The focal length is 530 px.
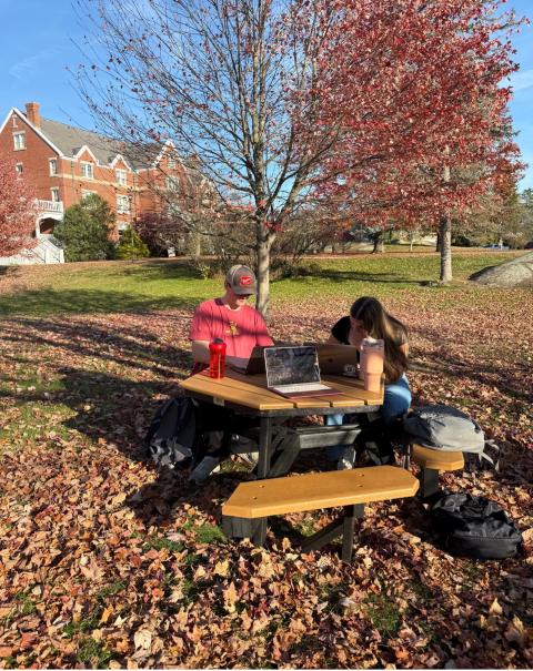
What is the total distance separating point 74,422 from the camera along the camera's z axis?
595cm

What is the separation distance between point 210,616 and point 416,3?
709 cm

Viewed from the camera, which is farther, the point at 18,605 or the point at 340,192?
the point at 340,192

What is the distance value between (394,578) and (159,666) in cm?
147

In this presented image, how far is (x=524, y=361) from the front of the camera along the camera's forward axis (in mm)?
8523

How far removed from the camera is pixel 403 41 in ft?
21.5

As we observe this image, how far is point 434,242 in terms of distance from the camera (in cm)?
5162

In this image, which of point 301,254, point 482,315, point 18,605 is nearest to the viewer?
point 18,605

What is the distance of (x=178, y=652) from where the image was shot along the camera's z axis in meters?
2.62

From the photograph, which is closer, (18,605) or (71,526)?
(18,605)

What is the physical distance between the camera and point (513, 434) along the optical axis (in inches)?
213

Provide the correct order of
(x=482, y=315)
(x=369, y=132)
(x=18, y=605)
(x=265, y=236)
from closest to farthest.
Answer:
(x=18, y=605) → (x=369, y=132) → (x=265, y=236) → (x=482, y=315)

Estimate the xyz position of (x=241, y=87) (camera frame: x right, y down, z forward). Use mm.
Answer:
(-336, -3346, 7094)

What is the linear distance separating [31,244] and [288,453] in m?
28.3

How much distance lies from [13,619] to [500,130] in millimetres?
22164

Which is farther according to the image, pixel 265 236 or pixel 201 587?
pixel 265 236

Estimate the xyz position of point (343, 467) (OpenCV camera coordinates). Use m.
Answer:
(0.64, 1.09, 4.36)

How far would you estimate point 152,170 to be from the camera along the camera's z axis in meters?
8.02

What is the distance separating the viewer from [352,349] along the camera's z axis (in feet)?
12.8

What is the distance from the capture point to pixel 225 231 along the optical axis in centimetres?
917

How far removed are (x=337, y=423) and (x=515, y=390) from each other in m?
3.57

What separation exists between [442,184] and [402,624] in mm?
8000

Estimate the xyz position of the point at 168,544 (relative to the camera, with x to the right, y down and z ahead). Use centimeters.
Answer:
(-67, 141, 357)
